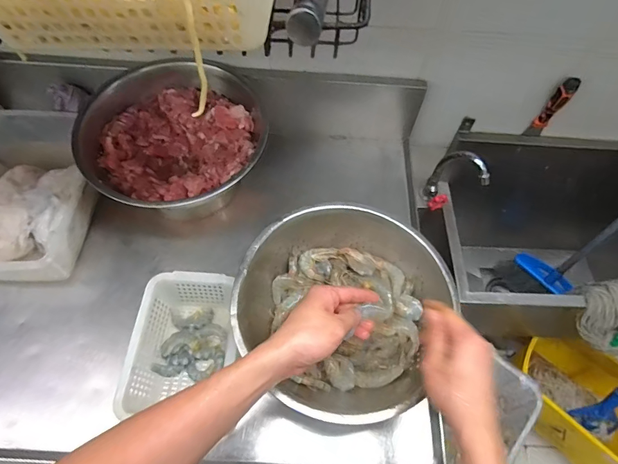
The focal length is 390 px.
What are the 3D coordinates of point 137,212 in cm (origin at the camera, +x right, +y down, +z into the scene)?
(-35.2, -4.0, 80.2)

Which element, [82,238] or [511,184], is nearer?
[82,238]

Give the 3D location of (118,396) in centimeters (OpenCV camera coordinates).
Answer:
(-27.2, 23.5, 56.0)

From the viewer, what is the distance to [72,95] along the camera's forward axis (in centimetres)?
80.9

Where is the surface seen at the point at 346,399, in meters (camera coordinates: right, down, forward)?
(0.058, 0.258, 0.604)

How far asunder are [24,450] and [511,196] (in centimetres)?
114.6

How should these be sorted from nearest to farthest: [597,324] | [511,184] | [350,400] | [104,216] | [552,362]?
[350,400]
[104,216]
[597,324]
[511,184]
[552,362]

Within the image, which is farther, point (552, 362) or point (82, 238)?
point (552, 362)

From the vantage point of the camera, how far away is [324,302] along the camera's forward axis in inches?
17.57

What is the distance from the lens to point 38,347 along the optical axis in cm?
66.8

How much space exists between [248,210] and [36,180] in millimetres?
414

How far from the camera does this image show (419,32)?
705 millimetres

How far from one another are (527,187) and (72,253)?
1064mm

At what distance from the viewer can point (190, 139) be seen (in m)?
0.81

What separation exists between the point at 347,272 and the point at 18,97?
823 millimetres

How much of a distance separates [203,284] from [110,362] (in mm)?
205

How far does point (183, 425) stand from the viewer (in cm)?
37.9

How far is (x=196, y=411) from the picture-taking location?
386 mm

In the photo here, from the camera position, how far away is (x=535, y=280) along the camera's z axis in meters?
1.22

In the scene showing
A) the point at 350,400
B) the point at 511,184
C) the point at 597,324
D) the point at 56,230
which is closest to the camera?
the point at 350,400

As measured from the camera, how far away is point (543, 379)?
1351 millimetres

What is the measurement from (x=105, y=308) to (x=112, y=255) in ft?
0.37

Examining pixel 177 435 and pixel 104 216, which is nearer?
pixel 177 435
